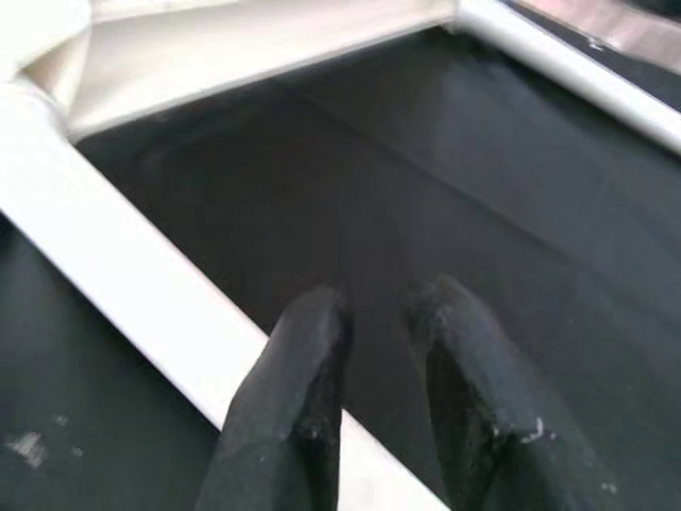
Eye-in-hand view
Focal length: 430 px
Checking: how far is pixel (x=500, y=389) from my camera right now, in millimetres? 61 millimetres
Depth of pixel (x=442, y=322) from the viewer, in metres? 0.077 metres
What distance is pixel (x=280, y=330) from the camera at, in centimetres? 7.8 centimetres
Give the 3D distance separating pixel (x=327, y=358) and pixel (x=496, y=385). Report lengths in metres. 0.025 metres
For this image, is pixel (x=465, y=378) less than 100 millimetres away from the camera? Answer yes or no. Yes
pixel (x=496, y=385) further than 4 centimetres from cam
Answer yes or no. Yes
